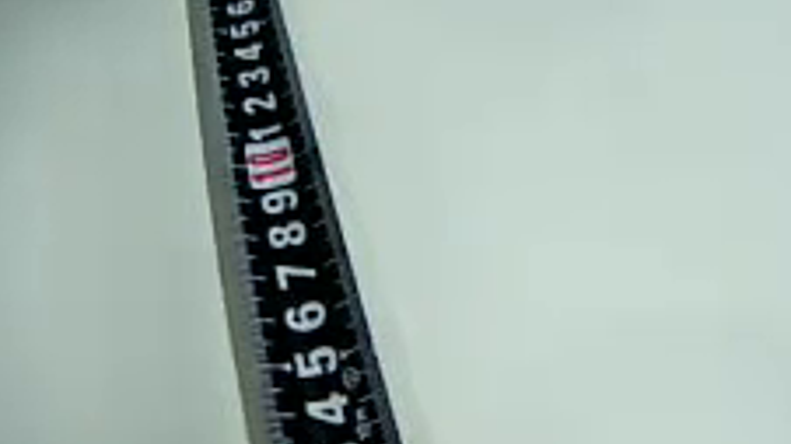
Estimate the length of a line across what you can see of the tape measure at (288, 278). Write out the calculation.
Real size ≈ 2.7 cm
Edges: (227, 296), (348, 261)
Apparent size = √((348 - 227)² + (296 - 261)²) = 126 px
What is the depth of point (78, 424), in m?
0.148
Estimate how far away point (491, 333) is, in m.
0.155
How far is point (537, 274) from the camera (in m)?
0.163
